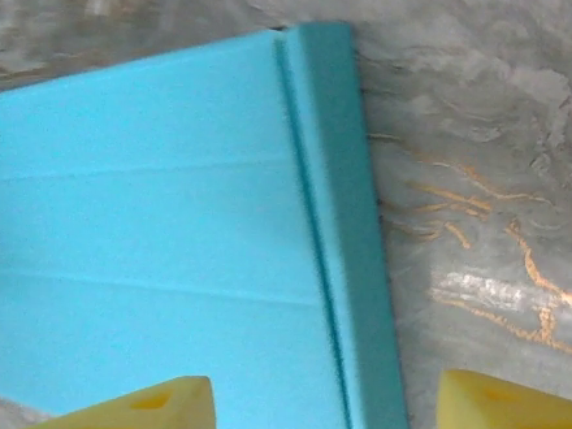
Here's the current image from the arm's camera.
<question>Do the fingers need to come up or go down in the wrist cam's view to aim at the blue edge strip? Answer in JSON.</question>
<answer>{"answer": "up"}</answer>
<question>Guess how far the blue edge strip is from the lens. Measure in mm. Answer in JSON.</question>
<answer>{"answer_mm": 109}</answer>
